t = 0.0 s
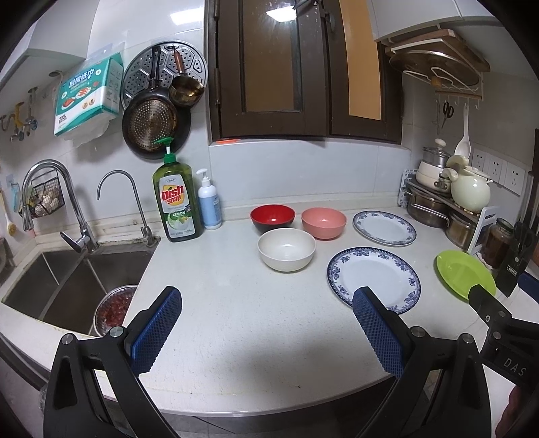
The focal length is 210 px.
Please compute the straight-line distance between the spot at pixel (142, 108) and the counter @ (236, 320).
562 millimetres.
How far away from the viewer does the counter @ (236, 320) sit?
320 millimetres.
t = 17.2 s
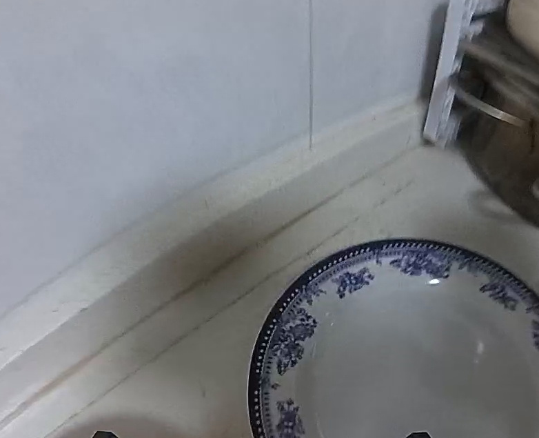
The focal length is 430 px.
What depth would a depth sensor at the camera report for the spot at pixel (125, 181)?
212 millimetres.
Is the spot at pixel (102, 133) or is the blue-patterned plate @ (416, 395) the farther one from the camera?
The blue-patterned plate @ (416, 395).
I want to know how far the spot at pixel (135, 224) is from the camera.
231 millimetres.
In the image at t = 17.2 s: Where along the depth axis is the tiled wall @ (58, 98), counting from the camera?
163 millimetres.
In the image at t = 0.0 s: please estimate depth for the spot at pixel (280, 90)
535 millimetres.
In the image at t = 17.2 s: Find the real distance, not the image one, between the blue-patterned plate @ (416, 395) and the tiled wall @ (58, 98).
242 millimetres.
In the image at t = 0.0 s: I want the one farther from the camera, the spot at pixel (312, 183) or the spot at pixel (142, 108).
The spot at pixel (312, 183).
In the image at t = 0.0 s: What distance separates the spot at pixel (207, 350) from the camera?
266 millimetres.
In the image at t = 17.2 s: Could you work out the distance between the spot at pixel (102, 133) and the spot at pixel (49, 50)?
51 millimetres.
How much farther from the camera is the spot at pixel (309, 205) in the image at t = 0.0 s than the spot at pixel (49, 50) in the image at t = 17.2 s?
518 millimetres.
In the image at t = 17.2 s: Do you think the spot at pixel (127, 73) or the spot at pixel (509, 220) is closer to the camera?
The spot at pixel (127, 73).
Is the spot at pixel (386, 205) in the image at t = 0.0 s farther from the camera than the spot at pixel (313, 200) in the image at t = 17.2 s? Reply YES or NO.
YES.
